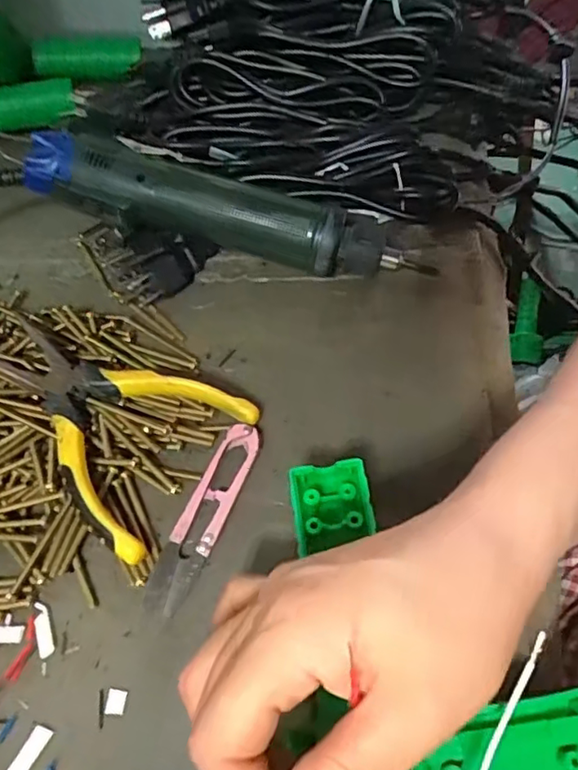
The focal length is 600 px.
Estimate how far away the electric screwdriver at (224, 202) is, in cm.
36.9
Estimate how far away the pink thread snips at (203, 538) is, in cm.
28.9
